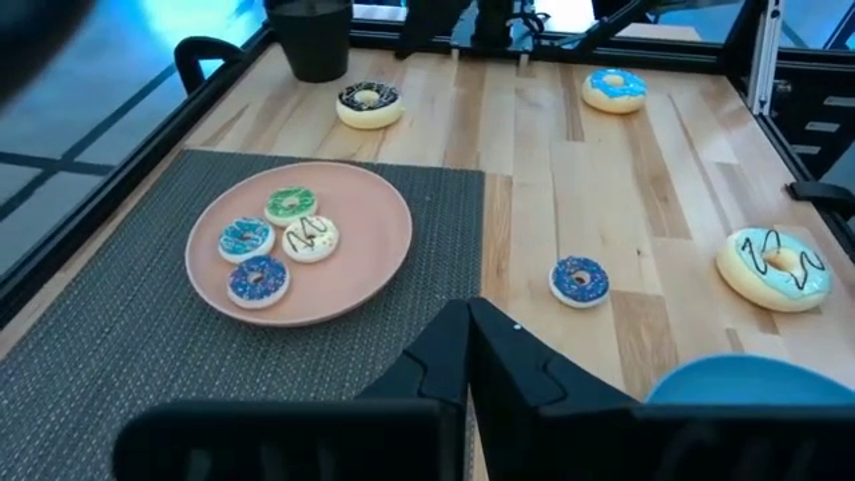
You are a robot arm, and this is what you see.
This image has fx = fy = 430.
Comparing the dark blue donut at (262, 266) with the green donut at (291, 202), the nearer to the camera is the dark blue donut.
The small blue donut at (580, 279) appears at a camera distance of 14.6 inches.
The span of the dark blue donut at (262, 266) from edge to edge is 1.7 inches.
